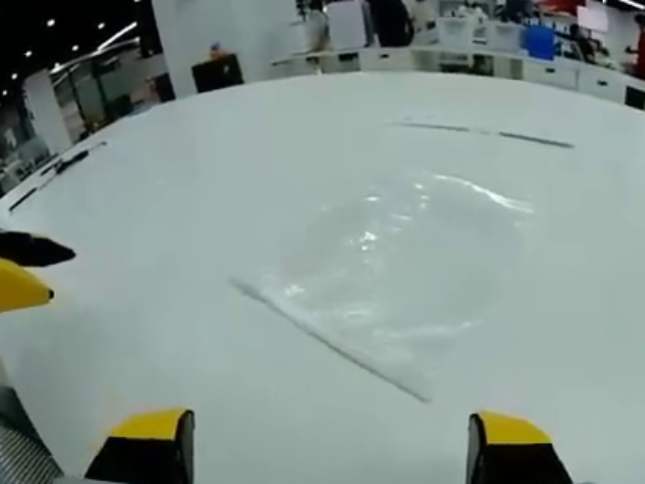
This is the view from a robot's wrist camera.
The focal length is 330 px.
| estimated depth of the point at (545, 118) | 50.2 cm. |
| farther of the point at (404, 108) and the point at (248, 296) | The point at (404, 108). |
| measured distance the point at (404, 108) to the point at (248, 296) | 50.8 cm. |
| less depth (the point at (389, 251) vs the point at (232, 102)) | The point at (389, 251). |
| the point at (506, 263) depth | 21.9 cm. |
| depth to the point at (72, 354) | 20.3 cm. |
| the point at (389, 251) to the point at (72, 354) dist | 27.5 cm. |
